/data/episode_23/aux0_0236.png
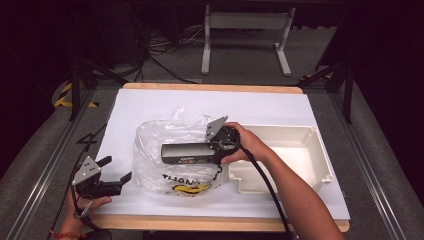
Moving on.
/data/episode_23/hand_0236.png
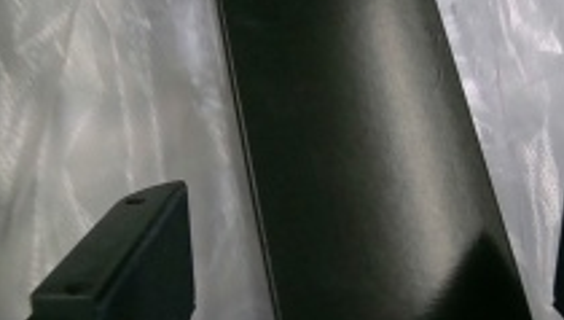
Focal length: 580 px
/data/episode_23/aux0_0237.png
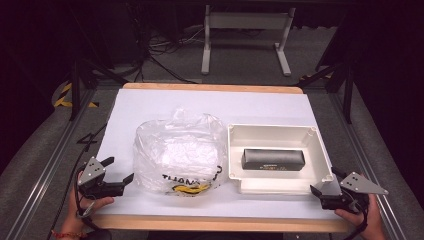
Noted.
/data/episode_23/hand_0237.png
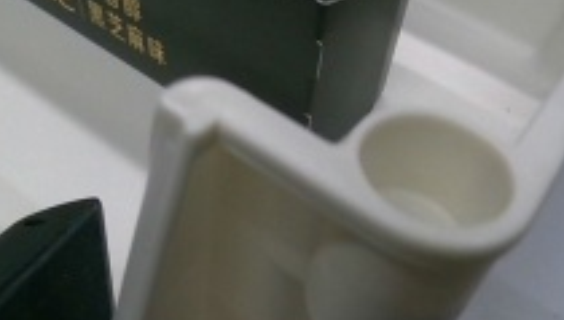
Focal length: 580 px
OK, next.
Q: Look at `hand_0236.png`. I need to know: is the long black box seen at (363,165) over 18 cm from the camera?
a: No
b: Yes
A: a
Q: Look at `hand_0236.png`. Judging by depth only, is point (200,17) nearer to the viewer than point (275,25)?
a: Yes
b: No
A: b
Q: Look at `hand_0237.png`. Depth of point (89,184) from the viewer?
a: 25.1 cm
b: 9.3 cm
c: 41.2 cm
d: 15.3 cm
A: d
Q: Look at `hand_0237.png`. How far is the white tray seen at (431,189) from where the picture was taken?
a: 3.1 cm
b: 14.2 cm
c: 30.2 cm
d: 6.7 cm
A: d
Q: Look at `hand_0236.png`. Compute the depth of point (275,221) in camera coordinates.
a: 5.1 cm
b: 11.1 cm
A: b
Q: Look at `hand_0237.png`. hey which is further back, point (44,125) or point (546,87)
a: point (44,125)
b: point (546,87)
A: b
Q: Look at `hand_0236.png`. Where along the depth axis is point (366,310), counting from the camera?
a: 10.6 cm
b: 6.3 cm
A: a
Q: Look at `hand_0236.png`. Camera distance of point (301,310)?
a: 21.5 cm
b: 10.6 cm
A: b
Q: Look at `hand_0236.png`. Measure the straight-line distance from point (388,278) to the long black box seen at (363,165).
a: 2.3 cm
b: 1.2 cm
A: a
